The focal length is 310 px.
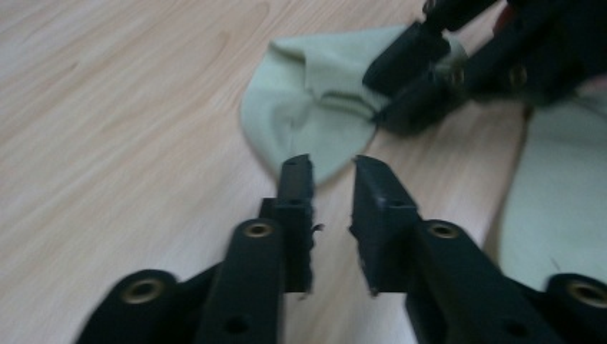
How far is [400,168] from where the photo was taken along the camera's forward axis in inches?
6.20

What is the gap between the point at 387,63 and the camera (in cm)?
16.1

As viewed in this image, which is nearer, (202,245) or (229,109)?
(202,245)

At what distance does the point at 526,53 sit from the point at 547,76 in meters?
0.01

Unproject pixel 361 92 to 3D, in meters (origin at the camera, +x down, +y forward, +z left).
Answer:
(-0.045, 0.175, -0.033)

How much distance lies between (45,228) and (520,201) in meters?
0.22

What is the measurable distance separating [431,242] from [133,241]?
0.13m

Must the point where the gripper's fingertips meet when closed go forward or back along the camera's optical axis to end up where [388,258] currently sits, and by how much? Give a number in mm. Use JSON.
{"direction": "back", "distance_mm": 34}

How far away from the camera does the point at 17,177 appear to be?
0.511ft

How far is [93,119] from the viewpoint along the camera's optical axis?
0.17 meters

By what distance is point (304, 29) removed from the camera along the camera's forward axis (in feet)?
0.70

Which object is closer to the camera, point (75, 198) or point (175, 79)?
point (75, 198)

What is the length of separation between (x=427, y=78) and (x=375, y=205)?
0.295 feet

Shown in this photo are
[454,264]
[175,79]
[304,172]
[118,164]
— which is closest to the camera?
[454,264]

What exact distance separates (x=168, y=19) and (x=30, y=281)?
0.18 metres

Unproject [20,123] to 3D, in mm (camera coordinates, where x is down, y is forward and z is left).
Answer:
(-27, 173, 158)

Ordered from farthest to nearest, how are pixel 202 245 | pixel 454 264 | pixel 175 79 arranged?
pixel 175 79
pixel 202 245
pixel 454 264

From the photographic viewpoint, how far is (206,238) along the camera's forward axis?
0.14 m

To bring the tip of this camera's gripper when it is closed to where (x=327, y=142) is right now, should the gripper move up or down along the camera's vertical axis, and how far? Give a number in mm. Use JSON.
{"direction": "up", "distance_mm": 23}

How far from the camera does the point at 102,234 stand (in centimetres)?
14.0

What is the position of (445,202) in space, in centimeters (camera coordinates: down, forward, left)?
(1.5, 14.8, -6.8)

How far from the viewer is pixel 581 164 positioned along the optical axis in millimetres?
156

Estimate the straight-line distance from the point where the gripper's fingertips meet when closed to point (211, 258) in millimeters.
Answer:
62

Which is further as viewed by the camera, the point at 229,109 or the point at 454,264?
the point at 229,109

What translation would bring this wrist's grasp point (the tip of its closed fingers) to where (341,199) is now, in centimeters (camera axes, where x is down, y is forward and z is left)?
(0.6, 3.6, -0.8)

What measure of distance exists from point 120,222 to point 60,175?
4.6 centimetres

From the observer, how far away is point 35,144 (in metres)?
0.17
